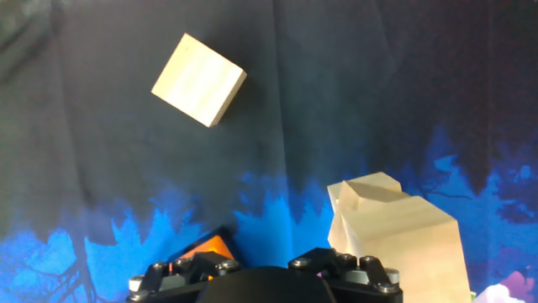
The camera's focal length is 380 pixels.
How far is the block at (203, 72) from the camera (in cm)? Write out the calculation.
Real size ~ 5.9 cm
Opposite edges: (181, 110), (216, 52)
Size in pixels = sqrt((216 - 181)**2 + (110 - 52)**2) = 68 px
Depth = focal length * real size / size in pixels = 380 * 5.9 / 68 = 33.0 cm
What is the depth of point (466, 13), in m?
0.386
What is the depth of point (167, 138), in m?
0.401
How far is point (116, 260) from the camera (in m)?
0.417
